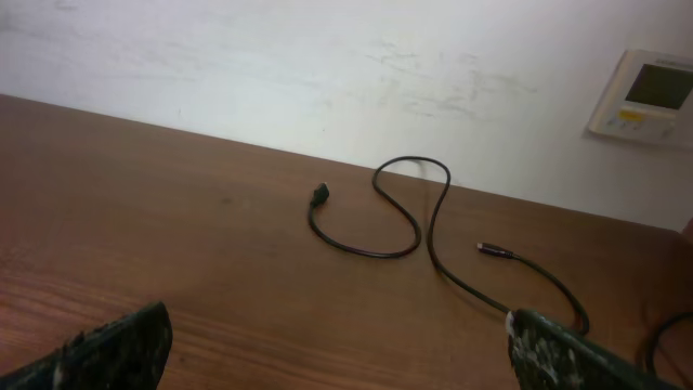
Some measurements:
**Question:** does the spot at pixel (x=666, y=144) sit further than 100 centimetres away from the lens
Reply YES or NO.
**Answer:** NO

**Question:** does the small wall panel at pixel (x=648, y=92) sit further than 40 centimetres away from the lens
Reply YES or NO.
**Answer:** YES

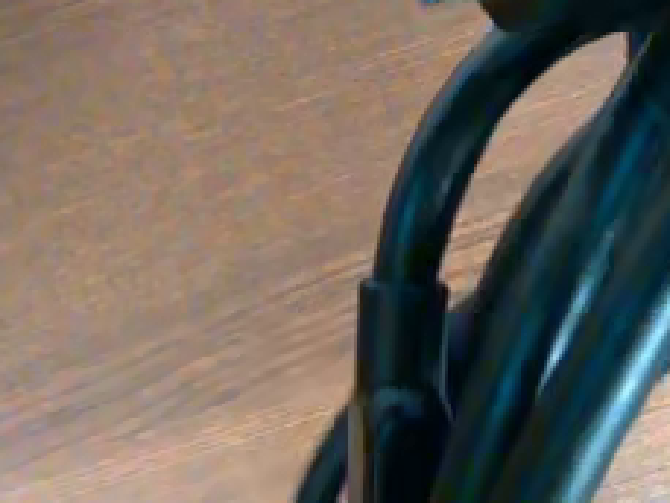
**Question:** does the spot at pixel (x=4, y=387) sit further than 30 centimetres away from the lens
Reply YES or NO.
**Answer:** YES

**Question:** does the spot at pixel (x=261, y=100) sit further than 70 centimetres away from the lens
Reply YES or NO.
**Answer:** NO

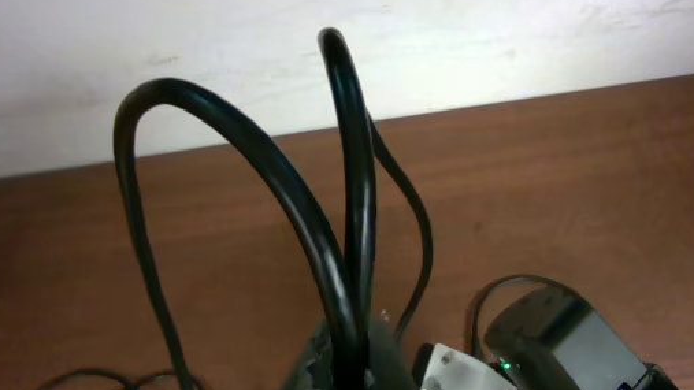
**Question:** does the white wall at pixel (x=470, y=6) sit further than 79 centimetres away from the lens
Reply YES or NO.
**Answer:** NO

**Question:** does the spot at pixel (x=333, y=25) sit further than 30 centimetres away from the lens
Reply YES or NO.
**Answer:** YES

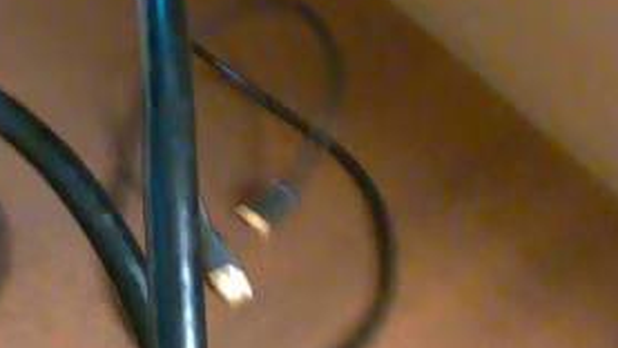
**Question:** does the spot at pixel (x=554, y=213) sit further than 100 centimetres away from the lens
Reply YES or NO.
**Answer:** NO

**Question:** does the spot at pixel (x=21, y=304) sit further than 77 centimetres away from the lens
Reply YES or NO.
**Answer:** NO

